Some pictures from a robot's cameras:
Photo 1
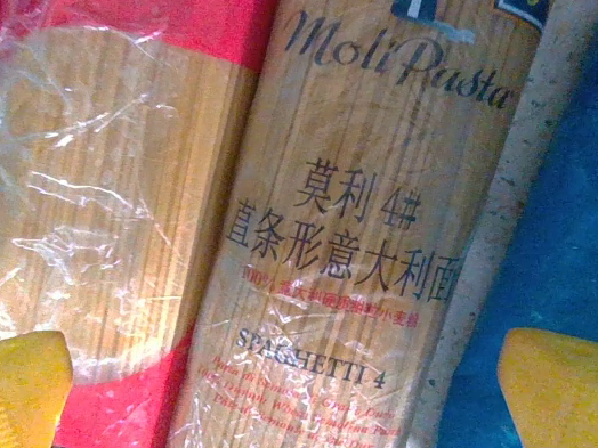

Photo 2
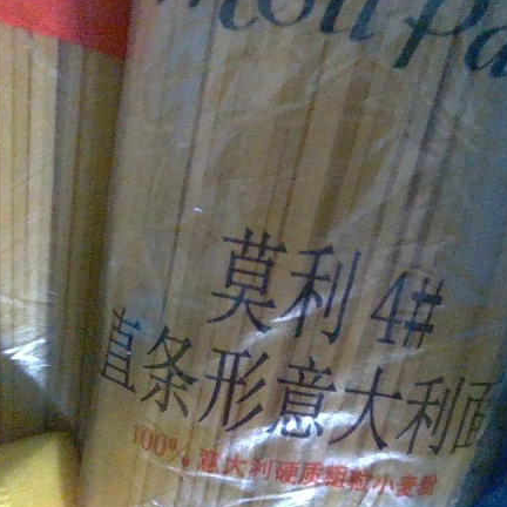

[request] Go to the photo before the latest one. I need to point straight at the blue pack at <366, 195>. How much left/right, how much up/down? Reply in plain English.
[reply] Shift it 0.9 inches to the right and 0.6 inches up.
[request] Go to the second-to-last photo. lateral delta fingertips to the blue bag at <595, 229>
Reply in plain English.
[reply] 3.3 inches to the right or so.
